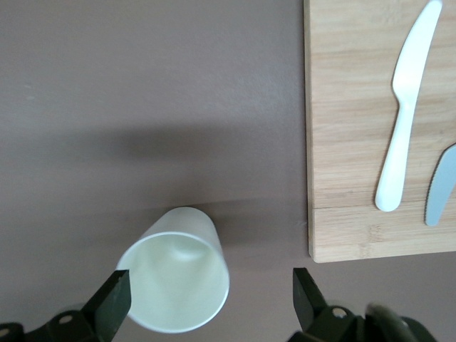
What's the left-right separation from the fingertips to the wooden cutting board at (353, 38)? Say it as you would aloud.
Answer:
eleven centimetres to the right
How far forward must the end effector still travel before its fingertips draw level with the wooden cutting board? Say it as you would aloud.
Answer:
eight centimetres
